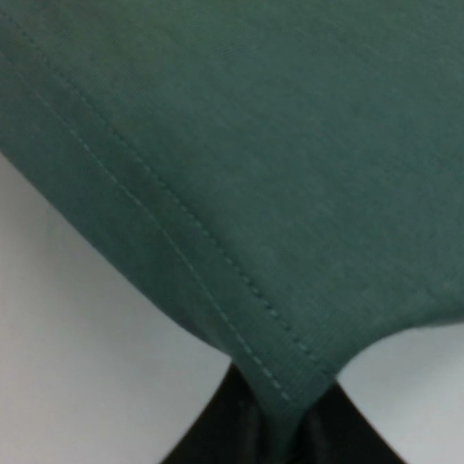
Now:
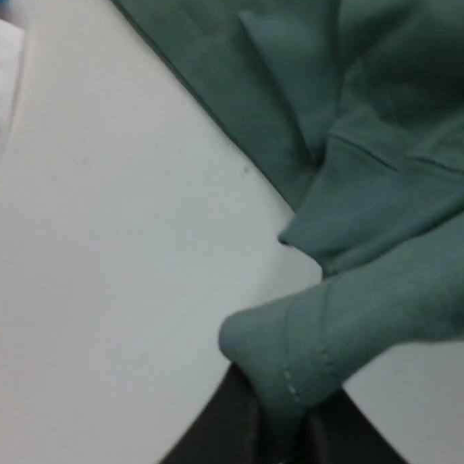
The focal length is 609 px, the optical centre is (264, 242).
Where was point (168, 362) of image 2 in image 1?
out of view
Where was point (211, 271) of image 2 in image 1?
out of view
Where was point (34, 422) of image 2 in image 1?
out of view
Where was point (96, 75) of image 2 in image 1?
out of view
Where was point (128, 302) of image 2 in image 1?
out of view
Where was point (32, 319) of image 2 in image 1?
out of view
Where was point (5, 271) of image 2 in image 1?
out of view
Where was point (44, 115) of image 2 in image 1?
out of view
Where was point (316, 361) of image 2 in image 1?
on the gripper
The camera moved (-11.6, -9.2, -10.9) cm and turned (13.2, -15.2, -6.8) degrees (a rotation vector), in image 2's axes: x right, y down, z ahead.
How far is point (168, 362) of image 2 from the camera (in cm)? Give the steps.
In image 1: out of view, so can't triangulate
Depth by eye: about 34.6 cm
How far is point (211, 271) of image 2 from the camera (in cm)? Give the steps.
In image 1: out of view, so can't triangulate
Depth by eye: about 32.6 cm
